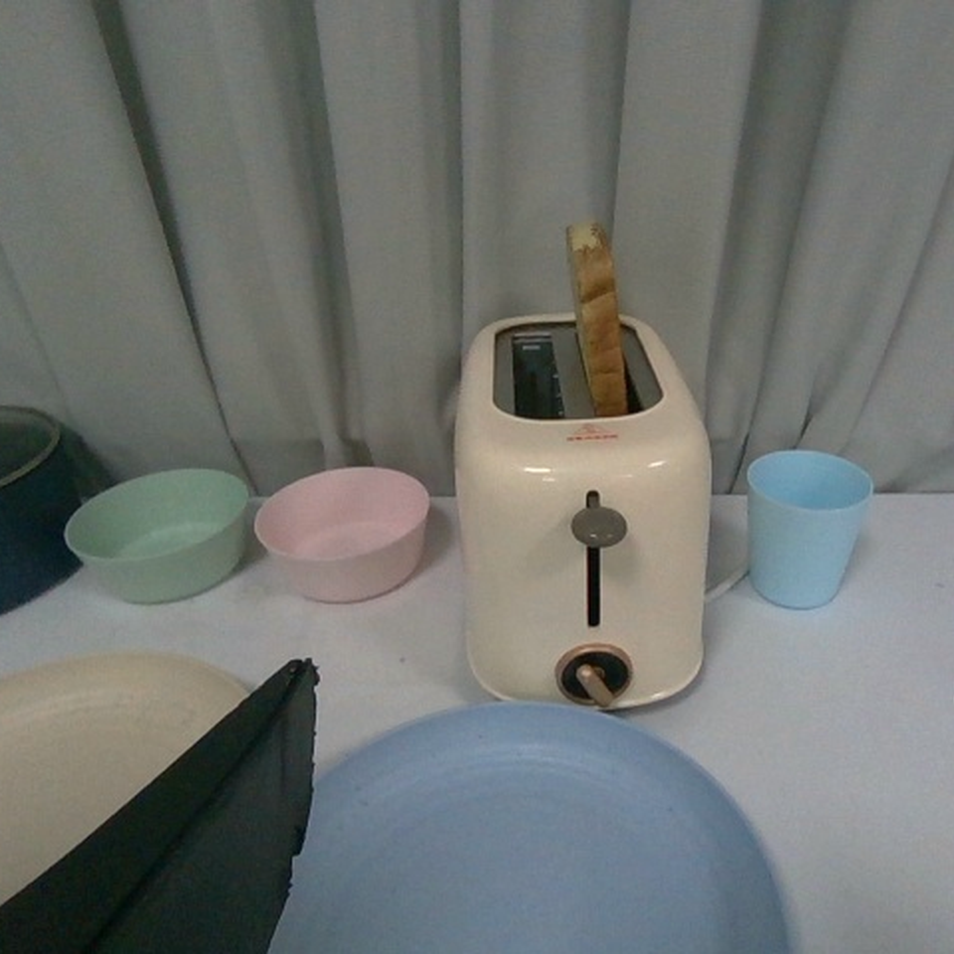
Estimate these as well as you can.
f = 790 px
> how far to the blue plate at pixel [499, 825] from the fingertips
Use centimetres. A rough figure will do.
roughly 30 cm
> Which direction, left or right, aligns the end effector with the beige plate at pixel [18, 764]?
left
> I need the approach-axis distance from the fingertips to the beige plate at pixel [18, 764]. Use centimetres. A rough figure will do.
roughly 20 cm
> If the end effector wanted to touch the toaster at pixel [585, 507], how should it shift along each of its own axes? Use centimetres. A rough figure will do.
right by 1 cm, down by 11 cm, forward by 22 cm
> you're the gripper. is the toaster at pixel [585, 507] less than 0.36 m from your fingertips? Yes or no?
yes
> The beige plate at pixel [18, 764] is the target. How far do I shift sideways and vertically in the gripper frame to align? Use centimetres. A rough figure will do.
left by 28 cm, down by 26 cm
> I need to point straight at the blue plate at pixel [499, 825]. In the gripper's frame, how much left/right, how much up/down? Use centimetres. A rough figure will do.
left by 3 cm, down by 25 cm
